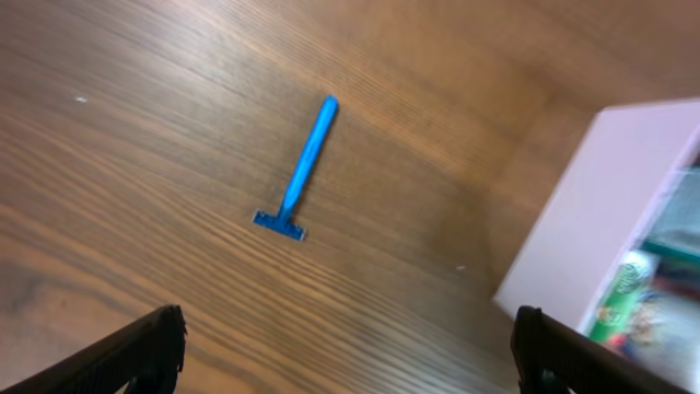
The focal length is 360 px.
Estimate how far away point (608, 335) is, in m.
0.311
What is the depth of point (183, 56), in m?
0.266
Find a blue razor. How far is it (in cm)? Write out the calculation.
Position in the image: (278, 222)
Edges: (277, 231), (331, 96)
Size in the image = √((331 − 277)² + (231 − 96)²) = 145 px
True size ≈ 11.3 cm
Depth = focal length × true size ÷ size in the image = 360 × 11.3 ÷ 145 = 28.1 cm
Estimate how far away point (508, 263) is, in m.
0.313
